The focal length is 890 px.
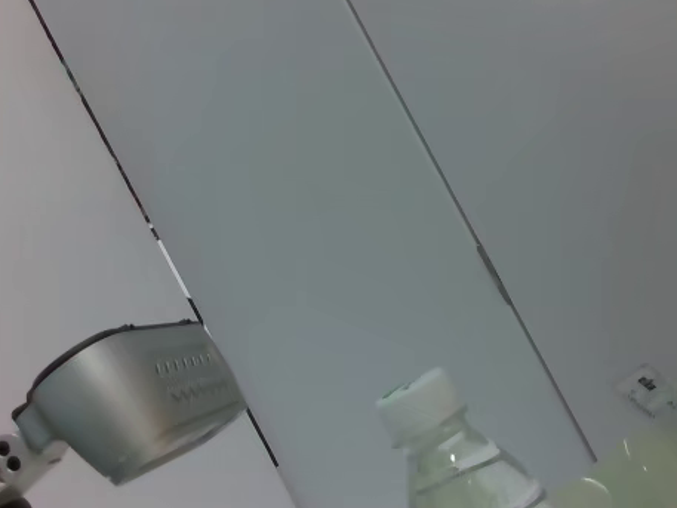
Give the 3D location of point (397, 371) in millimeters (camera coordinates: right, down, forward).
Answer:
(50, 98, 752)

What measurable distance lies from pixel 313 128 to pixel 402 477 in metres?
0.318

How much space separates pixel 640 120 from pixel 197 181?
0.466 meters

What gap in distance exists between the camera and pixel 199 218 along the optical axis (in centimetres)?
88.5

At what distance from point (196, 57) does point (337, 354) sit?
290mm

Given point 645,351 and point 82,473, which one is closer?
point 645,351

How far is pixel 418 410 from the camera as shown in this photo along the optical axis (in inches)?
13.35

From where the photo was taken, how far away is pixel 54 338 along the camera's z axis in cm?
87.1

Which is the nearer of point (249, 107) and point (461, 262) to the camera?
point (461, 262)

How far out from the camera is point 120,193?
0.947 m

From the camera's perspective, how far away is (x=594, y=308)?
1.917 ft

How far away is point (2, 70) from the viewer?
92.2 cm

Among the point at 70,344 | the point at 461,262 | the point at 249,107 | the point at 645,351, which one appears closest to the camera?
the point at 645,351

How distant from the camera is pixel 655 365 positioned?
1.855 feet

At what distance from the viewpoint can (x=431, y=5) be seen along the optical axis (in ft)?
1.950

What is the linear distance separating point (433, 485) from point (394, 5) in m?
0.376

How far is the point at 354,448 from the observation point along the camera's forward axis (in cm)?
83.4

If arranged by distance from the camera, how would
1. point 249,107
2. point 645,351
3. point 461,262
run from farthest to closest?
1. point 249,107
2. point 461,262
3. point 645,351

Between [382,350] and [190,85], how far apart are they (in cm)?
29.6

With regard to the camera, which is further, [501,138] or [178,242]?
[178,242]

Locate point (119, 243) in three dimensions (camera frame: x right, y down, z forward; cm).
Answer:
(-22.1, -1.1, 93.0)

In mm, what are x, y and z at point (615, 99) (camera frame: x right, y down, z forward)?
(164, -91, 522)

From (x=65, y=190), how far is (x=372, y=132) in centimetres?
38.5
